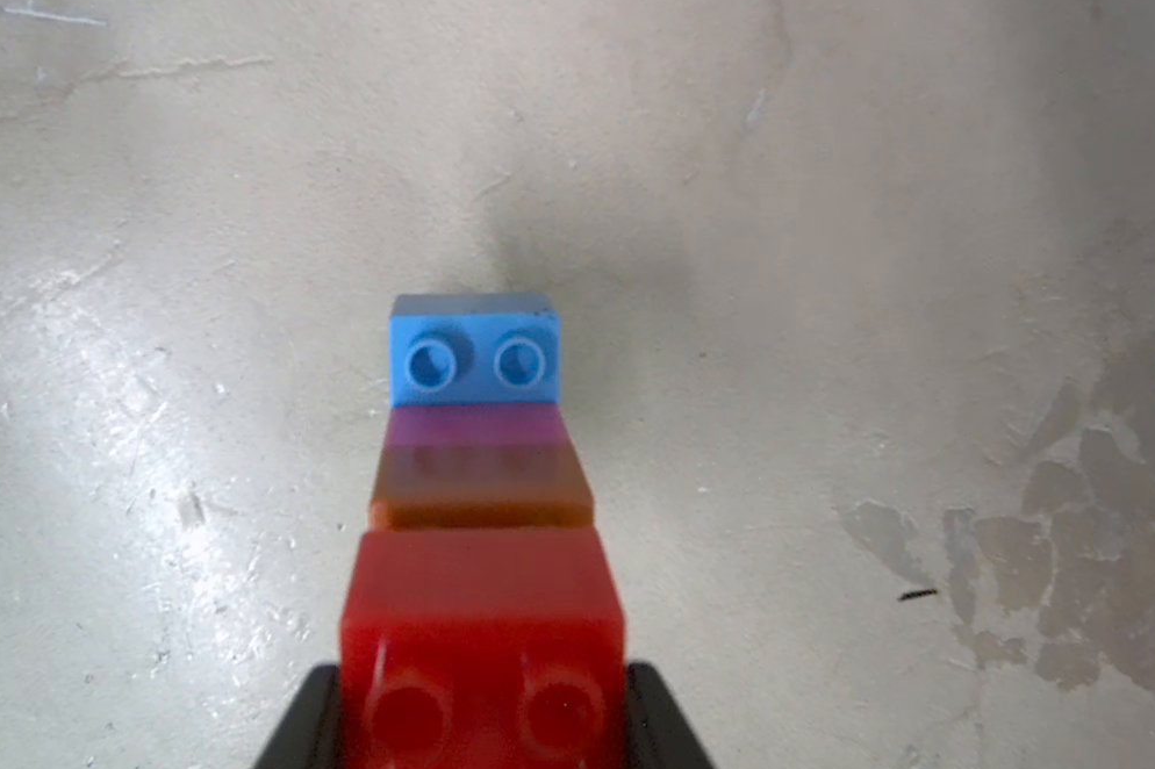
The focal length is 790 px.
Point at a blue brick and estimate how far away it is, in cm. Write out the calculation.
Location: (471, 343)
Endpoints: (389, 350), (559, 348)
Size in the image = √((559 - 389)² + (350 - 348)²) = 170 px
Physical size ≈ 3.2 cm
Distance = focal length · physical size / size in the image = 790 · 3.2 / 170 = 14.9 cm
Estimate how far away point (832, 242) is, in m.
0.206
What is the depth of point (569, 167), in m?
0.200
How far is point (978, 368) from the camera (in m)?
0.214
